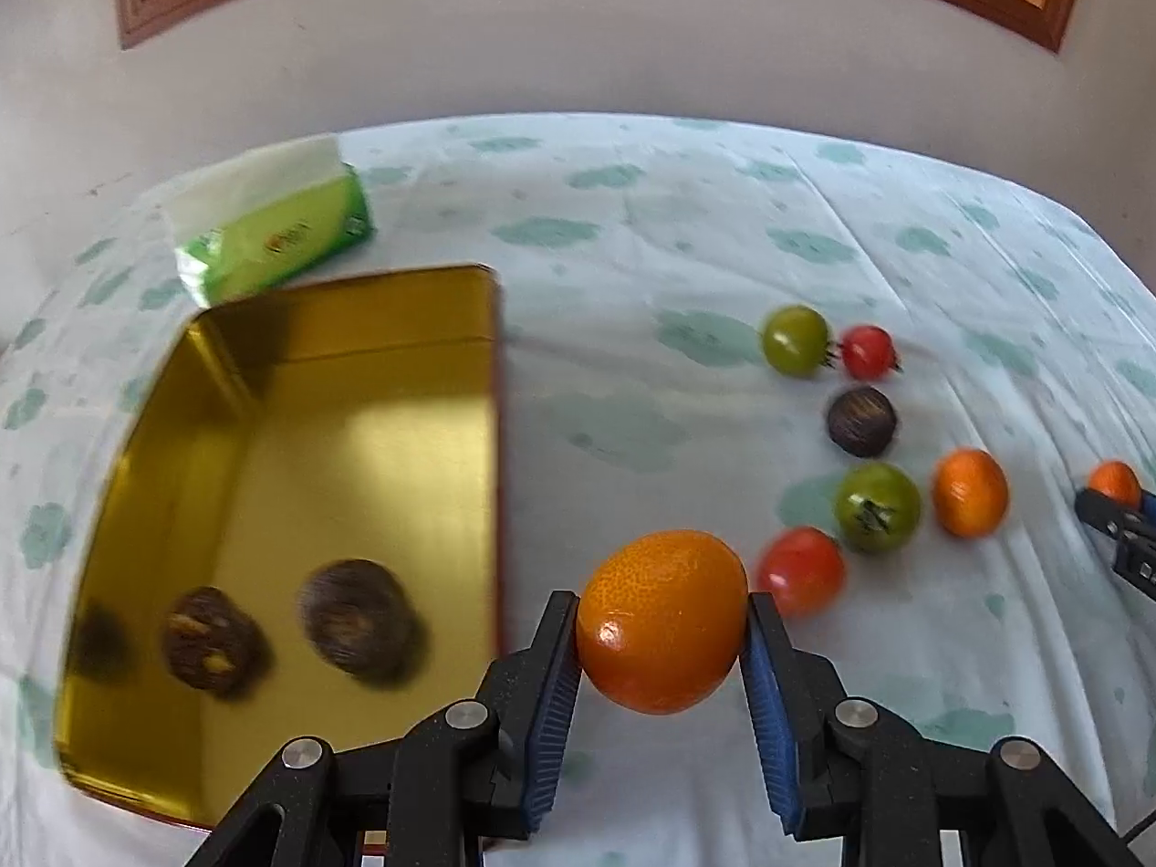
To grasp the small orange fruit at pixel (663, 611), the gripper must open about 3 cm.
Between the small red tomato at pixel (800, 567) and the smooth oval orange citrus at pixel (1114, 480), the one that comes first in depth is the small red tomato.
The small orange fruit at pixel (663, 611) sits 10 cm from the camera.
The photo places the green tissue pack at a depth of 26 cm.
